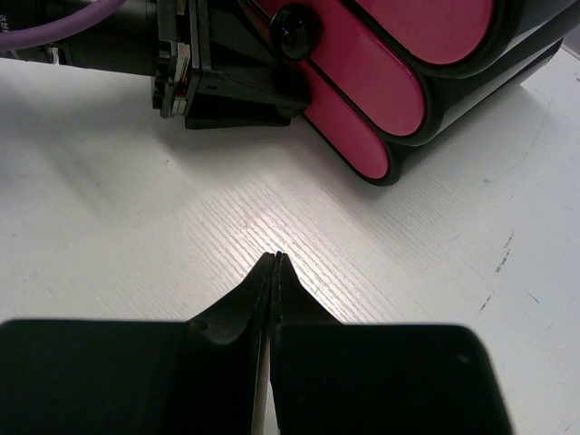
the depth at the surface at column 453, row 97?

7.2 inches

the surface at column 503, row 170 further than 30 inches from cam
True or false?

false

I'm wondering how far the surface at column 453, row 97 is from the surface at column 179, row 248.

7.7 inches

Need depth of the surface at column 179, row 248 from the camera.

10.0 inches

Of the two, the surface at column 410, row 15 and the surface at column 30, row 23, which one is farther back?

the surface at column 30, row 23

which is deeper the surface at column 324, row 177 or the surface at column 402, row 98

the surface at column 324, row 177

